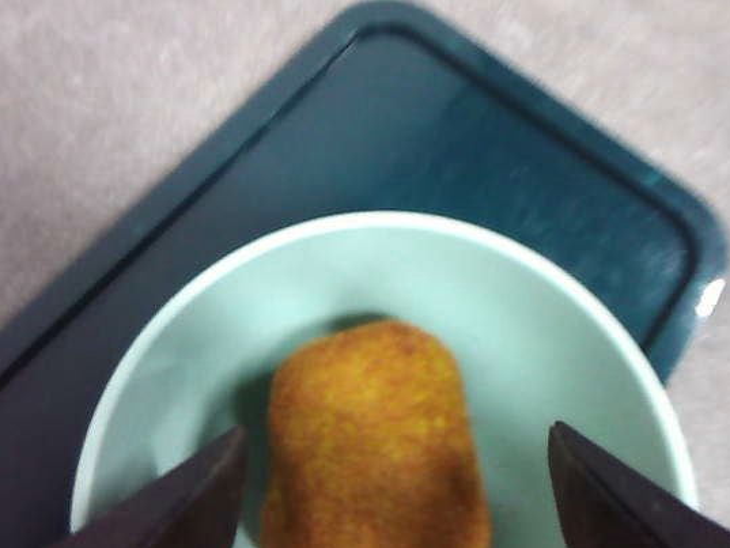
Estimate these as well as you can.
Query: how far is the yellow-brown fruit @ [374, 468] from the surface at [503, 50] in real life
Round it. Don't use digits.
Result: seventeen centimetres
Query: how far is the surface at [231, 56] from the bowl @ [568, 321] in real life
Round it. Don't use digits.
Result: fifteen centimetres
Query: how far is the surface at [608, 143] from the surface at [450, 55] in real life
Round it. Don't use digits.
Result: seven centimetres
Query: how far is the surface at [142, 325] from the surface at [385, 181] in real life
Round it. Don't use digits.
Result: nine centimetres
